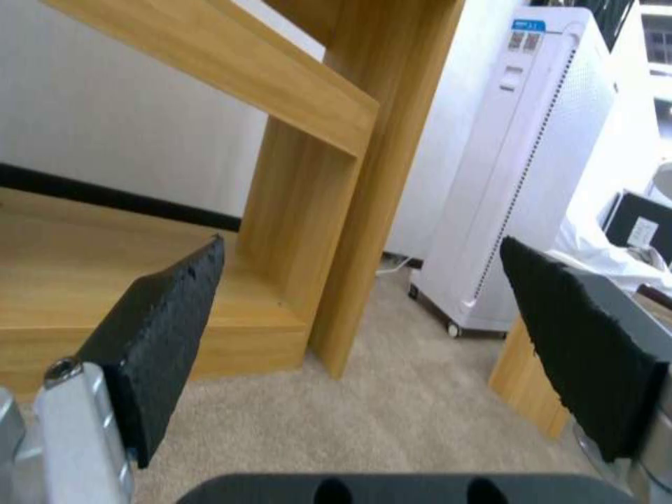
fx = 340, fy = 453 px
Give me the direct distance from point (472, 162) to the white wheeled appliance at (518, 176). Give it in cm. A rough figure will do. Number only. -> 20
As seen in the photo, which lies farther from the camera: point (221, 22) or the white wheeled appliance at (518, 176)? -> white wheeled appliance at (518, 176)
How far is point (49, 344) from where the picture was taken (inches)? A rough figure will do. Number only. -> 18
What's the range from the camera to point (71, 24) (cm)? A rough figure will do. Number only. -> 83
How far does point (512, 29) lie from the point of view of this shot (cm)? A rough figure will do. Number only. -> 131
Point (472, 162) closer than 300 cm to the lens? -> yep
